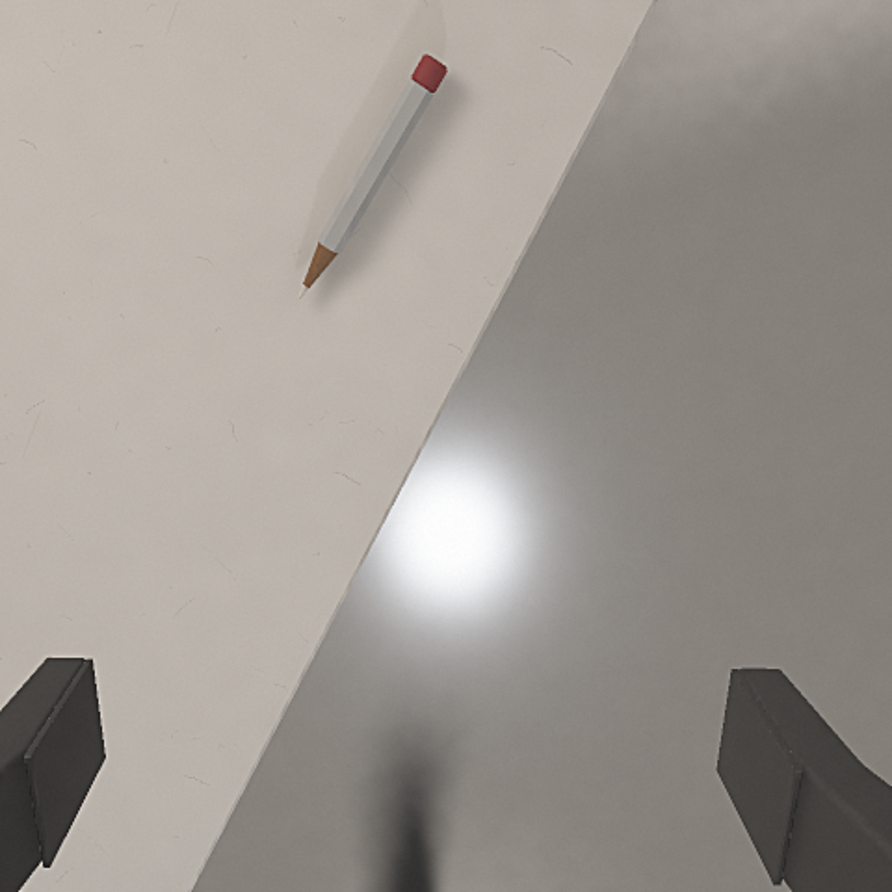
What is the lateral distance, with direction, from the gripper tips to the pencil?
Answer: Left by 14 mm
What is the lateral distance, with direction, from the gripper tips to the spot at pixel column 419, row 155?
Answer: Right by 3 mm
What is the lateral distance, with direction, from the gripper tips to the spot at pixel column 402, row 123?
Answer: Left by 4 mm
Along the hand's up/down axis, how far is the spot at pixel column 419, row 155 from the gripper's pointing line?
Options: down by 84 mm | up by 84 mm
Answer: up by 84 mm
